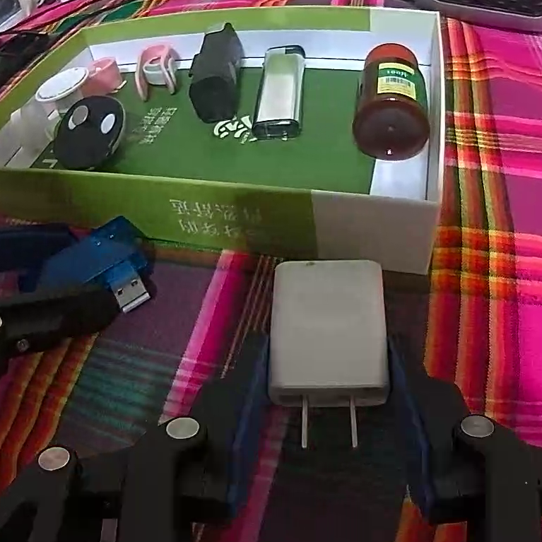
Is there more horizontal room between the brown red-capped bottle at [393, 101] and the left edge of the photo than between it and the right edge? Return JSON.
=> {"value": "yes"}
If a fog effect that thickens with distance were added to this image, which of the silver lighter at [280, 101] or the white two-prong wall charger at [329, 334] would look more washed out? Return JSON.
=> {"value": "the silver lighter"}
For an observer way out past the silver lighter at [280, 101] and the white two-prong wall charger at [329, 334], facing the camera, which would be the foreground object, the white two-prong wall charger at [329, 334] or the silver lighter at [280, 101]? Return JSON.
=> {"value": "the silver lighter"}
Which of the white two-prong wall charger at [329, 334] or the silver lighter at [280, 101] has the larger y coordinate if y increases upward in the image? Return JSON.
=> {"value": "the silver lighter"}
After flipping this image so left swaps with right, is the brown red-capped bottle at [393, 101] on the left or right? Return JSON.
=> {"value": "left"}
